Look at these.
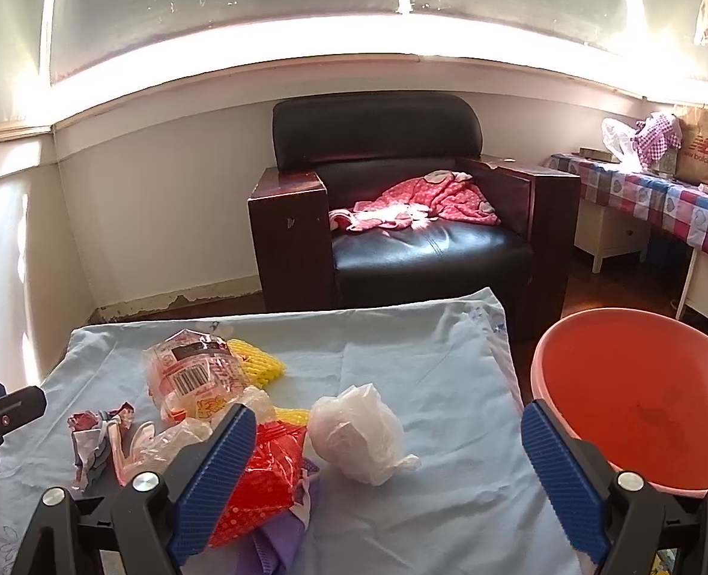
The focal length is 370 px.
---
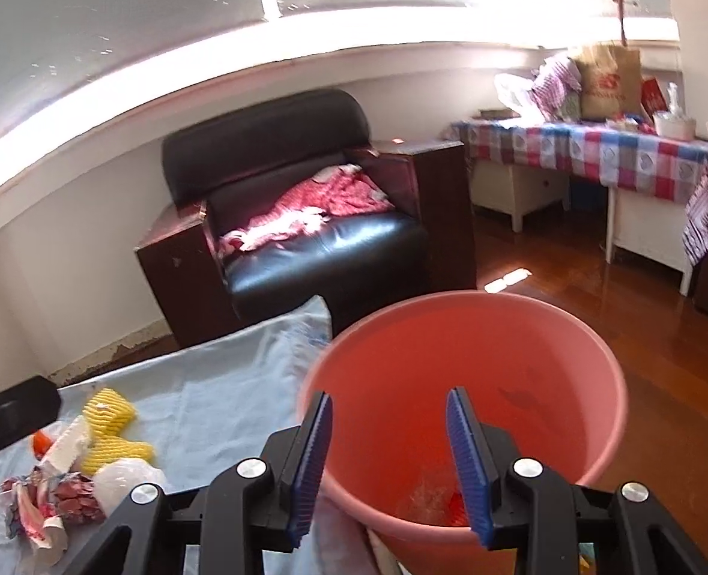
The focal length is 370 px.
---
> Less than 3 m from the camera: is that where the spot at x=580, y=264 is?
yes
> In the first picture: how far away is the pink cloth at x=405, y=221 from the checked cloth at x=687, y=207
around 1.051 m
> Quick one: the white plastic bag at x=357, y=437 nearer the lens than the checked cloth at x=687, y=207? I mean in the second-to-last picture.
yes
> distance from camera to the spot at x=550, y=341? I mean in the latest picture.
around 0.273 m
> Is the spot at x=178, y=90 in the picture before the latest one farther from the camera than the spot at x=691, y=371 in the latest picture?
yes
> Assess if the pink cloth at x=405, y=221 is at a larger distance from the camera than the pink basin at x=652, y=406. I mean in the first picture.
yes
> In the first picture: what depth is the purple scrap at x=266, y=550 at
around 0.157 m
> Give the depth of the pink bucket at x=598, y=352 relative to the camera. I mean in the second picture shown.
around 0.214 m
